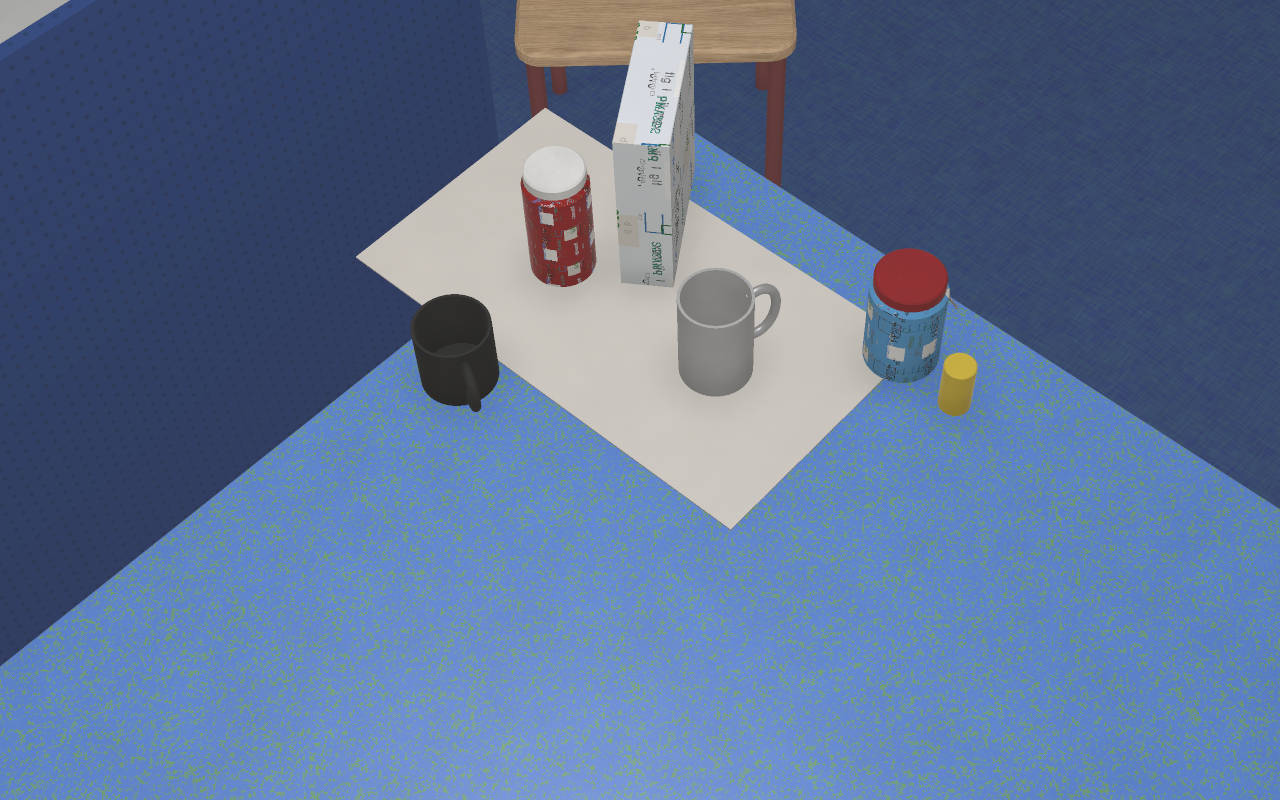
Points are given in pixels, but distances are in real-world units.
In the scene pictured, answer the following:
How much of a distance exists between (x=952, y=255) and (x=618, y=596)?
5.308ft

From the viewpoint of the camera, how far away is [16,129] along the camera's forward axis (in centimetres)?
181.1

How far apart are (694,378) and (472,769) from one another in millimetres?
456

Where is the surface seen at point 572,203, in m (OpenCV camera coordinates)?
(-0.067, -0.196, 1.829)

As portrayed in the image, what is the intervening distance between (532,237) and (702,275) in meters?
0.20

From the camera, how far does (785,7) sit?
113.27 inches

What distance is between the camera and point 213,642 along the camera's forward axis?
5.567 feet

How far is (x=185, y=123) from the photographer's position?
6.507 ft

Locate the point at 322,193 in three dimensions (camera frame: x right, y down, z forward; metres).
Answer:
(-0.386, -0.251, 2.226)

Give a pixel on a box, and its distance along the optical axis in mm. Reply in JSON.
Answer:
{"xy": [655, 153], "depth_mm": 1768}

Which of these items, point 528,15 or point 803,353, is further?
point 528,15

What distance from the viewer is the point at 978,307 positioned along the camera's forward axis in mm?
3096

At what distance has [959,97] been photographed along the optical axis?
133.54 inches

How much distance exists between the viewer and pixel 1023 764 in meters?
1.60

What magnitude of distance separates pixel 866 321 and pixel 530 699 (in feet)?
1.65

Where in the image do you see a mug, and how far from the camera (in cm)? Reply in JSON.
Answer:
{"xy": [723, 347], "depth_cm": 177.9}

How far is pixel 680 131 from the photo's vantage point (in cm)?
184.2

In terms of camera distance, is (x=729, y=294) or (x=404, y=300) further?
(x=404, y=300)

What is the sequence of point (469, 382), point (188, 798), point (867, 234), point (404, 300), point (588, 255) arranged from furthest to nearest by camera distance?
point (867, 234), point (404, 300), point (588, 255), point (469, 382), point (188, 798)
